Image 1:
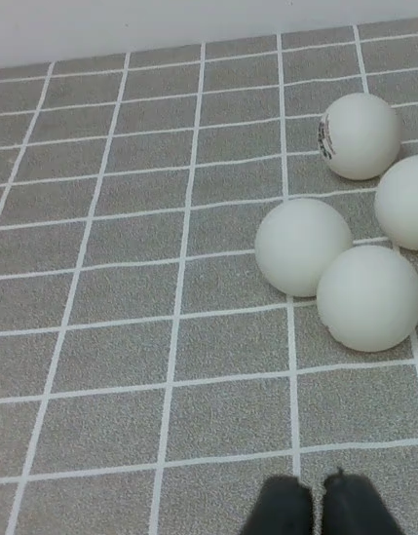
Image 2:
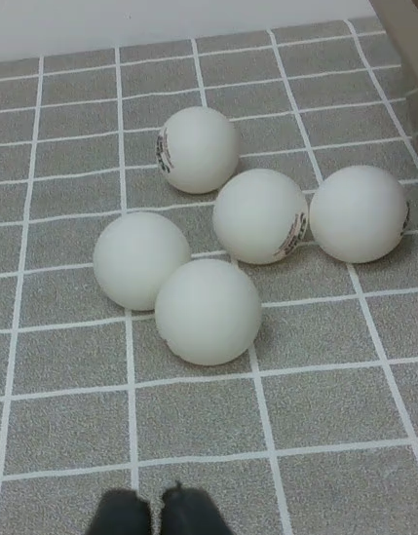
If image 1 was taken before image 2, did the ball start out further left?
No

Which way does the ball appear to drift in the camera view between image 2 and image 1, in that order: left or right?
Right

